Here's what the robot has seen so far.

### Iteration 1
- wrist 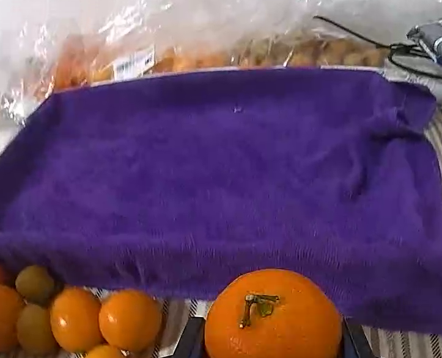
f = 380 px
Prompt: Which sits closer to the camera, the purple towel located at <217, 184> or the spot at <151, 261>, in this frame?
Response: the spot at <151, 261>

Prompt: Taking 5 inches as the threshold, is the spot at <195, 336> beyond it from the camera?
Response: nope

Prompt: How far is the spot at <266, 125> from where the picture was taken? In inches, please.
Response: roughly 12.1 inches


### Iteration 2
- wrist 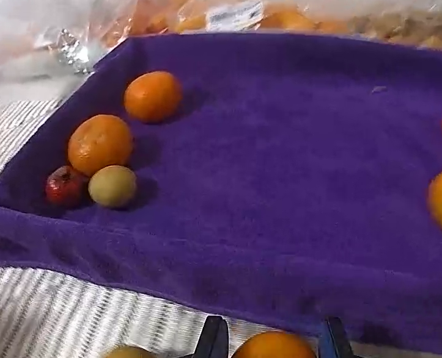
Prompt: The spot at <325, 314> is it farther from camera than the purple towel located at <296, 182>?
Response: nope

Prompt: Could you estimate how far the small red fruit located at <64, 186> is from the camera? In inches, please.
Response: roughly 8.0 inches

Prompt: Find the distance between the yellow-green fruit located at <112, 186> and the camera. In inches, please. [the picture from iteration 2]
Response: roughly 7.6 inches

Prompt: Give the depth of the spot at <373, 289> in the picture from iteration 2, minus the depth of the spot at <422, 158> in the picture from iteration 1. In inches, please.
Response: -3.6 inches

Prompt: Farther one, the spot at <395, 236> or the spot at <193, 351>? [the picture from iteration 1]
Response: the spot at <395, 236>

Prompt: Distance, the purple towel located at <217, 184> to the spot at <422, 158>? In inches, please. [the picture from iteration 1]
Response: roughly 5.4 inches

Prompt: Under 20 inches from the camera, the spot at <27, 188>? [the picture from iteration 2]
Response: yep

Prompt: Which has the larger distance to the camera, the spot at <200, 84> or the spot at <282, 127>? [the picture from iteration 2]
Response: the spot at <200, 84>

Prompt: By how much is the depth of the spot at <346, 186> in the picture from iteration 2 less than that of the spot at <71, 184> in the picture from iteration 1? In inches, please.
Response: 4.4 inches

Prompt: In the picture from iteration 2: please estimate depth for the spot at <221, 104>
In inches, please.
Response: roughly 10.4 inches

